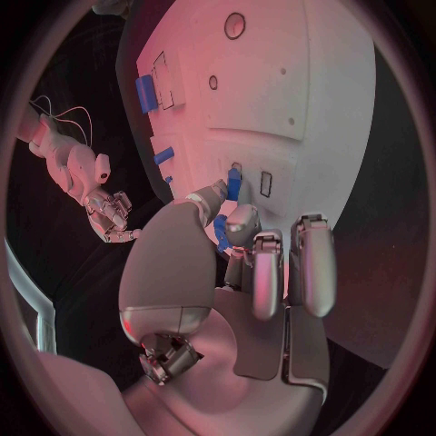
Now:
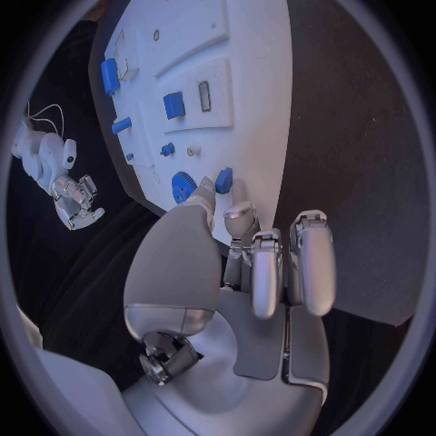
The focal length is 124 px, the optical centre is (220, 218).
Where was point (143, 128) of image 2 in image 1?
[188, 165]
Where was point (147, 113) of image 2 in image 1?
[194, 155]
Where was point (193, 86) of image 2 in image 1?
[255, 167]
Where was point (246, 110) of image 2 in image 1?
[301, 211]
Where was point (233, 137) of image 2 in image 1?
[284, 223]
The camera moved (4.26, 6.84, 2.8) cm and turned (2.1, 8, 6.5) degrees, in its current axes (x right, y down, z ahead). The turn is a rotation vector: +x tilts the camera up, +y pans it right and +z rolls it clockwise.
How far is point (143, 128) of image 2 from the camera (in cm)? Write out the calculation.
Same point in image 1: (188, 165)
Lens distortion: too large to triangulate
Depth by eye: about 17.3 cm
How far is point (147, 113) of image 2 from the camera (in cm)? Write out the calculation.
Same point in image 1: (194, 155)
Lens distortion: too large to triangulate
Depth by eye: about 15.1 cm
